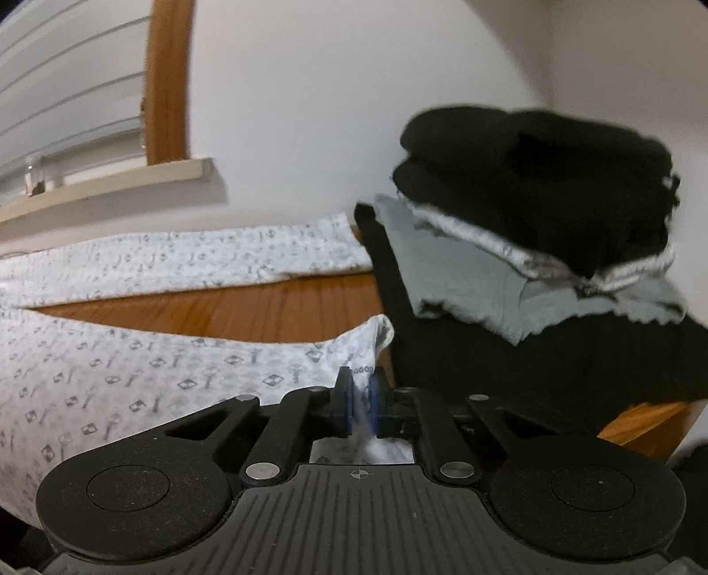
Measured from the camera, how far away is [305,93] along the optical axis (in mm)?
404

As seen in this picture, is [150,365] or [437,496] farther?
[150,365]

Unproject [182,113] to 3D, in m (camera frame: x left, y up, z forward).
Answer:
(0.263, 0.266, 0.380)

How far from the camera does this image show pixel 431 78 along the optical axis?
16.27 inches

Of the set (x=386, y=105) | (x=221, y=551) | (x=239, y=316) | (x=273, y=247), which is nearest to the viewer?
(x=221, y=551)

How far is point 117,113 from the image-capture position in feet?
1.359

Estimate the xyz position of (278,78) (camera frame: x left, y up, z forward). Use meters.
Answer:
(0.119, 0.308, 0.388)

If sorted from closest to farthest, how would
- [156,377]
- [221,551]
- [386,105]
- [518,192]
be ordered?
[221,551] → [156,377] → [518,192] → [386,105]

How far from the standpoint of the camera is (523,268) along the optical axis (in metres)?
0.216

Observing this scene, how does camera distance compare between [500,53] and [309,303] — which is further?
[500,53]

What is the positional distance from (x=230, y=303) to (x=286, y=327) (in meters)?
0.063

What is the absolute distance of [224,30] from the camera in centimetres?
33.8

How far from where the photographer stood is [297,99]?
407 mm

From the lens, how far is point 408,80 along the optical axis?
412mm

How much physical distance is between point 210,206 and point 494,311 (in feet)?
1.424

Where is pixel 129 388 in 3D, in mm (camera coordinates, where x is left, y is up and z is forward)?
(140, -56, 159)

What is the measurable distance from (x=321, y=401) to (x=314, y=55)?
1.554 feet

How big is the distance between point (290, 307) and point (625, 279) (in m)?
0.312

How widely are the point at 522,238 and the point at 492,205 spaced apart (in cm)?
3.7

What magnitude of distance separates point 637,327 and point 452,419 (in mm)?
229

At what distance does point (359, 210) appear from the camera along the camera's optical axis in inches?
18.58

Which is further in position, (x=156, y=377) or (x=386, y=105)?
(x=386, y=105)

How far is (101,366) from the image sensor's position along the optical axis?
170 mm
